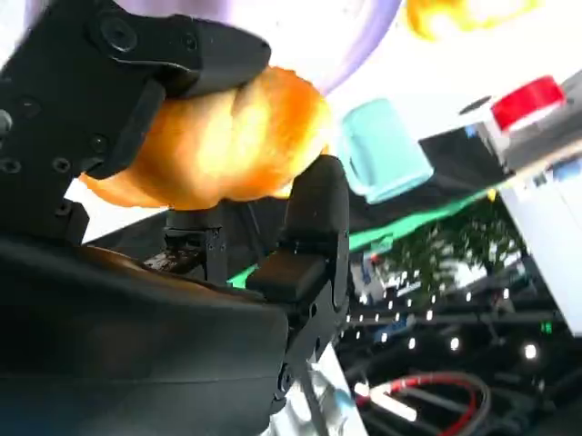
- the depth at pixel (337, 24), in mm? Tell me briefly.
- 224 mm.
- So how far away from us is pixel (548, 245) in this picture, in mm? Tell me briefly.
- Maybe 2093 mm.
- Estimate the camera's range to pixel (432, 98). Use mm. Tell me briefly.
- Approximately 441 mm.
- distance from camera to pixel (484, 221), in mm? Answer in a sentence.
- It's roughly 3793 mm from the lens.
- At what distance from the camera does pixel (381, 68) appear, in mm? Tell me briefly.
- Looks like 318 mm.
